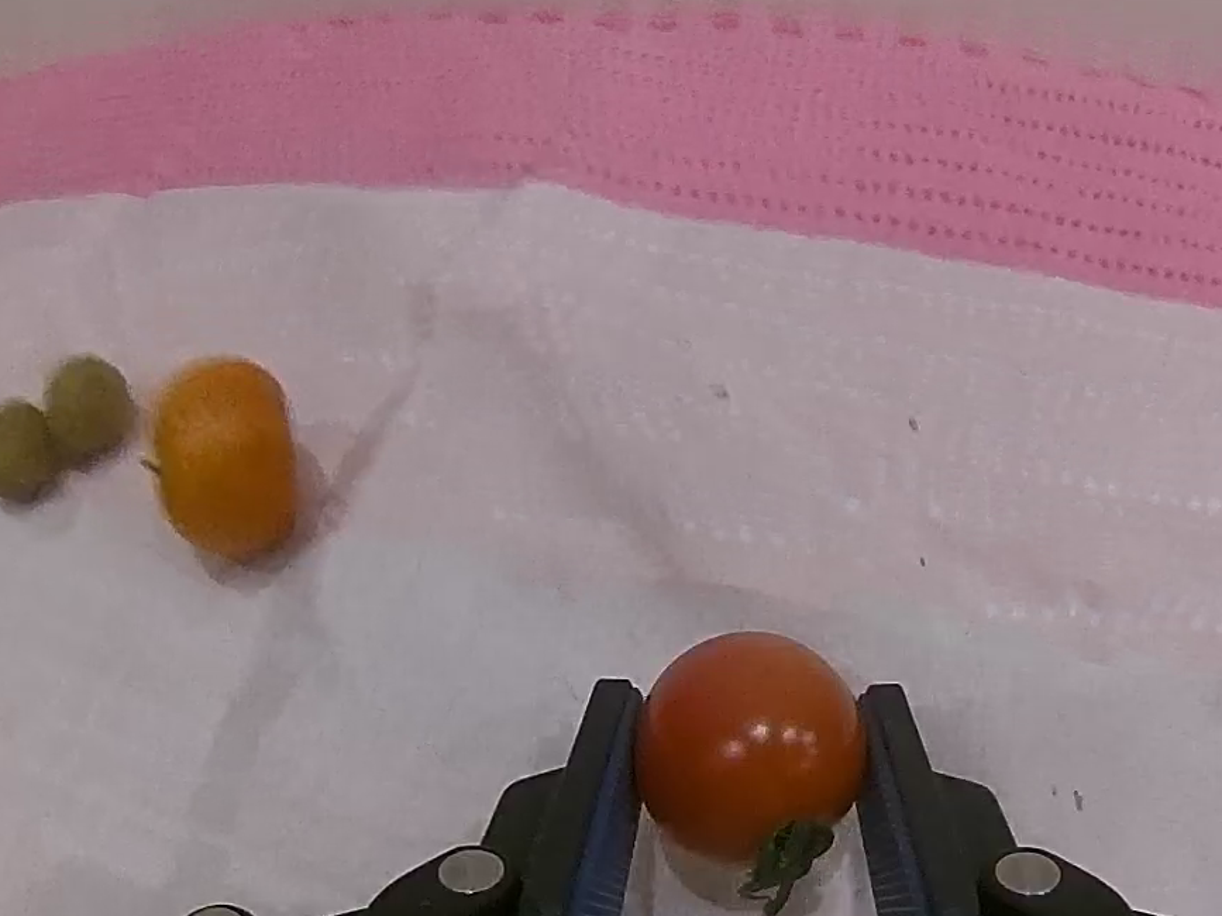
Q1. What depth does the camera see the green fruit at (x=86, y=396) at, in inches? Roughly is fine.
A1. roughly 6 in

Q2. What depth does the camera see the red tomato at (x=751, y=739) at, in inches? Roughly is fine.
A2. roughly 4 in

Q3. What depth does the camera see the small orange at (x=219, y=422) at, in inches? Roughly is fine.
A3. roughly 5 in

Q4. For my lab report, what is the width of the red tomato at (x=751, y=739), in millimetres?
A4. roughly 30 mm

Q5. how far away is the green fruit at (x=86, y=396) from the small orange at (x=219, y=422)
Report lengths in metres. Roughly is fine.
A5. roughly 0.07 m

